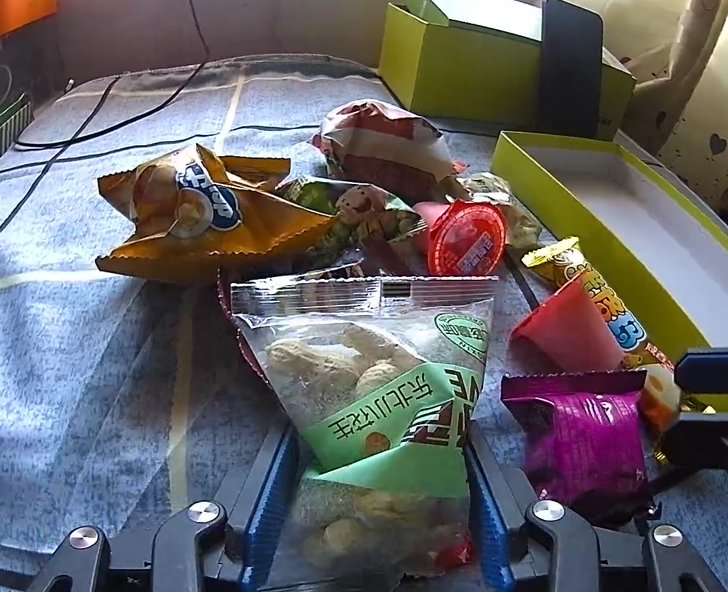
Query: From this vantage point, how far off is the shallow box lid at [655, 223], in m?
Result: 0.286
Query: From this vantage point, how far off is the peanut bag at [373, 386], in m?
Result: 0.101
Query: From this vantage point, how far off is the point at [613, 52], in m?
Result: 0.552
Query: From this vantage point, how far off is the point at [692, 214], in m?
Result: 0.266
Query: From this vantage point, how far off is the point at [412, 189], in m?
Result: 0.241
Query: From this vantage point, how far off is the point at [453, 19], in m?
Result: 0.312
